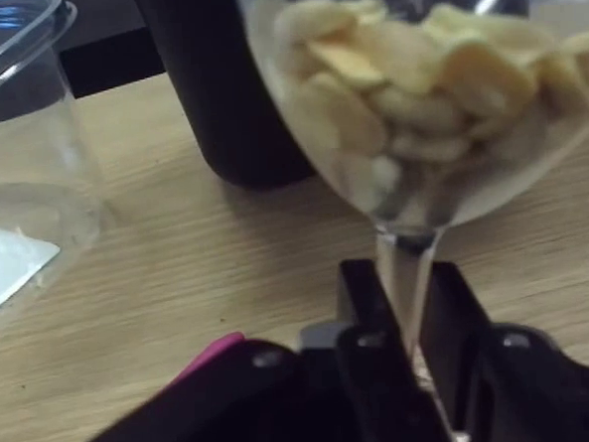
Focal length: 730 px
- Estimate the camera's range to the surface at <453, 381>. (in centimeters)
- 14.4cm
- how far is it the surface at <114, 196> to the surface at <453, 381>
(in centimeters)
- 28.9cm
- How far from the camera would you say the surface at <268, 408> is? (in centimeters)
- 11.3cm
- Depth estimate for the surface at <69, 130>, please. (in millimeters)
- 341mm
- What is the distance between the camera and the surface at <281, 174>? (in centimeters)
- 35.1cm
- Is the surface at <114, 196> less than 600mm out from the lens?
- yep
